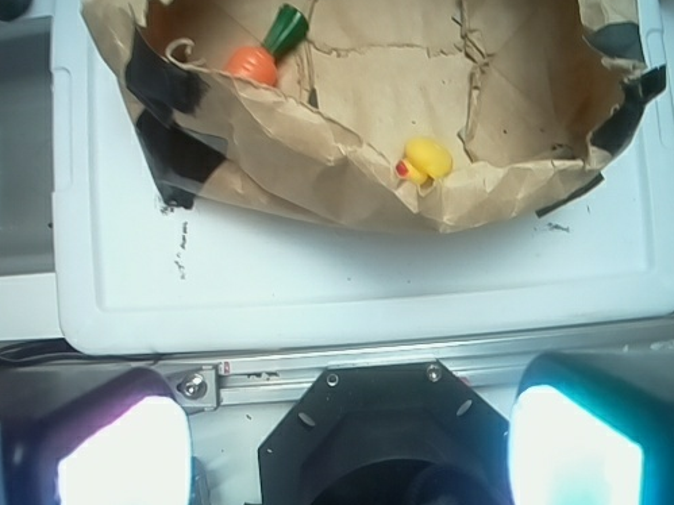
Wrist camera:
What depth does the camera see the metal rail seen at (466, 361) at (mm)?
About 273 millimeters.
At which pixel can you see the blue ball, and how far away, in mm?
I can't tell, because I don't see any blue ball.
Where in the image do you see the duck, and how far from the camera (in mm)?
(424, 160), 265 millimeters
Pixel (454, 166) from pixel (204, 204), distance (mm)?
About 158 millimeters.
